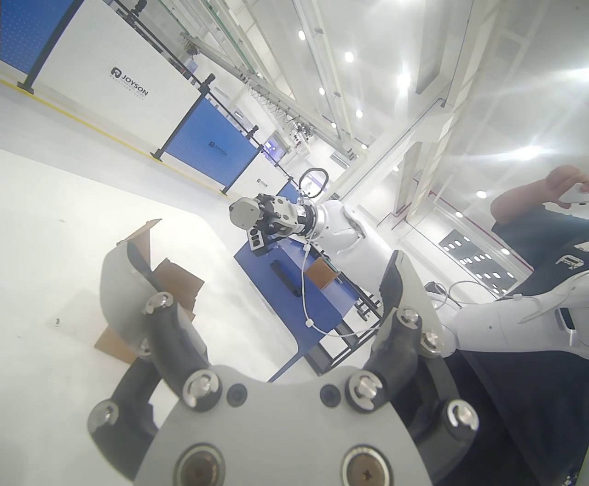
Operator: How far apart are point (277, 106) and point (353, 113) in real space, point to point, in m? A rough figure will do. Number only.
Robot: 2.15
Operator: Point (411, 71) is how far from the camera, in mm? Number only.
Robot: 4499
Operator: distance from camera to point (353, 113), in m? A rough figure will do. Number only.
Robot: 6.12
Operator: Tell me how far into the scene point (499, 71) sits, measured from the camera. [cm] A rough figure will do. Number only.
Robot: 389
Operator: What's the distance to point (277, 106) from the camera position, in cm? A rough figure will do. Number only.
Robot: 608
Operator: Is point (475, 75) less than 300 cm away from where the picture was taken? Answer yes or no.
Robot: no
